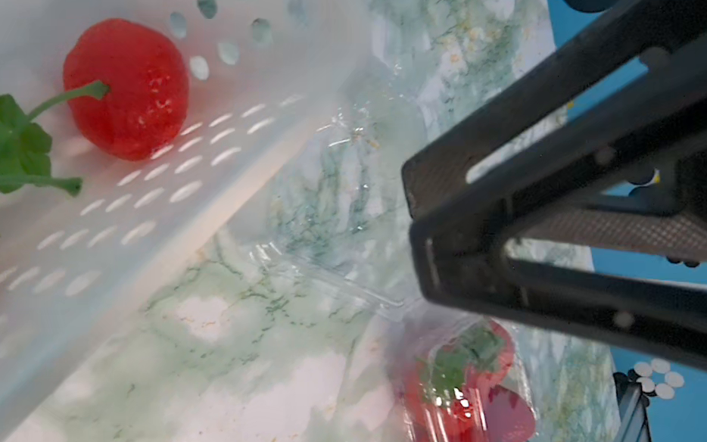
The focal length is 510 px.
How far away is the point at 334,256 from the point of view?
25.8cm

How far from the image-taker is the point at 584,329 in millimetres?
101

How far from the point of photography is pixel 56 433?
0.464 feet

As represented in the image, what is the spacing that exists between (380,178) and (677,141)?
0.693ft

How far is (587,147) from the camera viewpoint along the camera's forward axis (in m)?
0.092

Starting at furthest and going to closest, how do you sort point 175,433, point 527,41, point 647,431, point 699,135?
point 647,431 > point 527,41 > point 175,433 > point 699,135

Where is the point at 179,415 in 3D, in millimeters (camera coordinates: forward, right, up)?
(178, -64, -67)

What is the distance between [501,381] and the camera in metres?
0.305

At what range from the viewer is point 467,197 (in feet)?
0.321

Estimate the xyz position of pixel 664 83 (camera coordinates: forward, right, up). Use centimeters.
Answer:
(8.7, 4.5, 1.9)

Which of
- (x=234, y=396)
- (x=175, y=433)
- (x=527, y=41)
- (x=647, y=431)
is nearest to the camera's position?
(x=175, y=433)

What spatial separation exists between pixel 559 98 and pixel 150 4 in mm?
134

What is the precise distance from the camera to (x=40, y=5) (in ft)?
0.479

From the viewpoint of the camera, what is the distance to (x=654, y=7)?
0.409 ft

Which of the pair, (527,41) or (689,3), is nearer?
(689,3)

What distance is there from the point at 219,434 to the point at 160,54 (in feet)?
0.439

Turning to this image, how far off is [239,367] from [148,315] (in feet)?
0.157

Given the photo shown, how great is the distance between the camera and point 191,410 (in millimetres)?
182

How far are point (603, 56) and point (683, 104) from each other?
4.4 cm

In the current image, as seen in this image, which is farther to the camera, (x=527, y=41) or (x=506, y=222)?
(x=527, y=41)

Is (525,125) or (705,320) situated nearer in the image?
(705,320)

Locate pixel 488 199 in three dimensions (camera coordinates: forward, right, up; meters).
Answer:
(0.097, 0.023, 0.004)
